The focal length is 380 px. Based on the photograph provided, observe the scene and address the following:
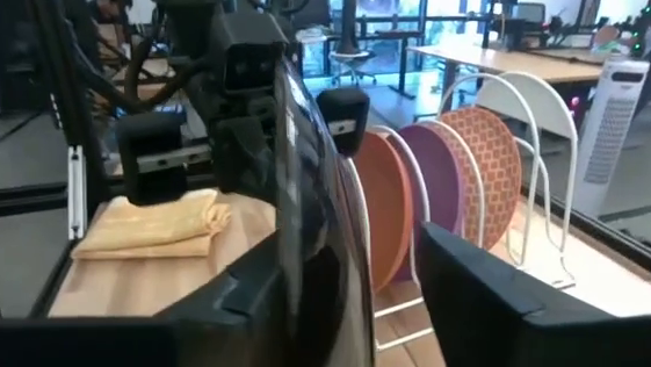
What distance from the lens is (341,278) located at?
3.49 inches

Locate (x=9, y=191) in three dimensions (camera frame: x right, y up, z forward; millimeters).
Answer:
(-572, -13, 695)

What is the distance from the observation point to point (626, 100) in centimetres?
160.1

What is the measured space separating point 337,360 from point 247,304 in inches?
1.37

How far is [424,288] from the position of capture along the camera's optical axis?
0.099m

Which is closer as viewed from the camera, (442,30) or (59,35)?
(59,35)

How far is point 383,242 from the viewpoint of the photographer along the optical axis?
1.293 feet

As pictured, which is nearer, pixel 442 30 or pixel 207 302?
pixel 207 302

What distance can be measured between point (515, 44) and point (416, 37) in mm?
1033

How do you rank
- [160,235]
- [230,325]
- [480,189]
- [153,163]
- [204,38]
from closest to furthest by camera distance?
[230,325], [153,163], [204,38], [480,189], [160,235]

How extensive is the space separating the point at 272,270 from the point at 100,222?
24.10 inches

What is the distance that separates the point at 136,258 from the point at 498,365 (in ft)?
1.836

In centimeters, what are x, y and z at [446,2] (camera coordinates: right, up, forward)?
(129.7, 193.8, 394.3)

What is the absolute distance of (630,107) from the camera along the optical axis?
1.612 metres

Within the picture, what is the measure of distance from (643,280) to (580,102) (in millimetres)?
3129

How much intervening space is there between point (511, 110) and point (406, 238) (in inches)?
10.49

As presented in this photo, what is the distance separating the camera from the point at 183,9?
0.923 ft

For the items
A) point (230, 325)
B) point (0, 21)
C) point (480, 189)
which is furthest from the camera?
point (0, 21)

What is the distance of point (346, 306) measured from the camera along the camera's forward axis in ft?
0.292

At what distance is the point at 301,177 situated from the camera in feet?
0.265

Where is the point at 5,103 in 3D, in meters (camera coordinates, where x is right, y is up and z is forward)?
(-3.103, 0.772, 3.691)

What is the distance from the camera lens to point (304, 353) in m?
0.079

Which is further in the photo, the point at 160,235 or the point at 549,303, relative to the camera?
the point at 160,235
